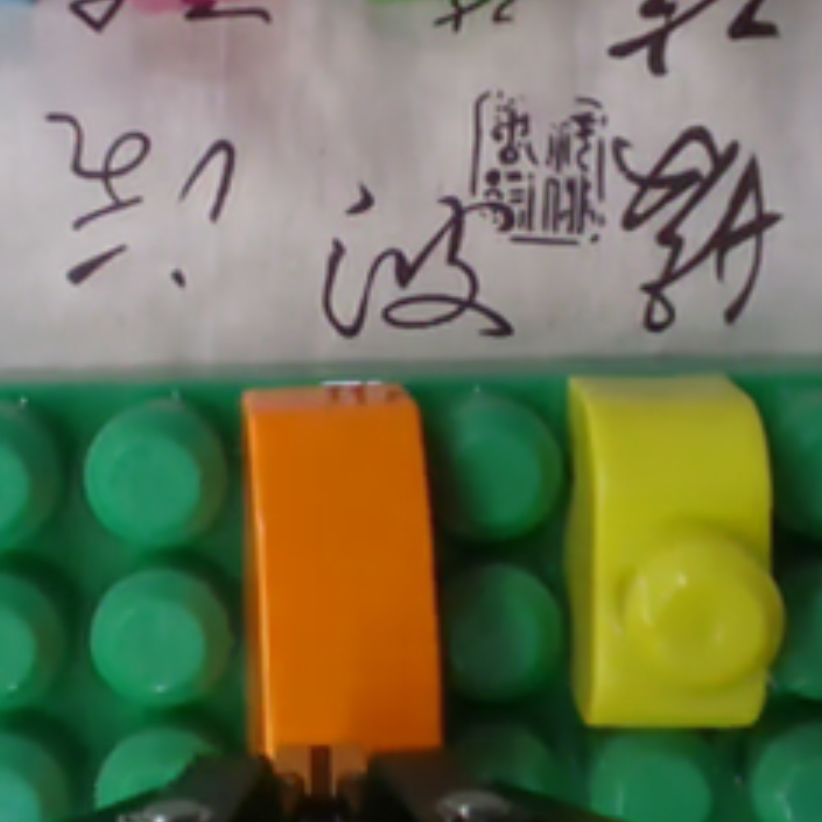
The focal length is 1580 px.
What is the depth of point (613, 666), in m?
0.28
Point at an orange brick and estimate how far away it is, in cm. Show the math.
Location: (344, 613)
Opposite edges: (341, 386), (346, 743)
Apparent size = √((346 − 341)² + (743 − 386)²) = 357 px
Real size ≈ 6.4 cm
Distance = focal length × real size / apparent size = 1580 × 6.4 / 357 = 28.3 cm
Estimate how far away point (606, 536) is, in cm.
27.5
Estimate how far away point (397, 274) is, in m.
0.33
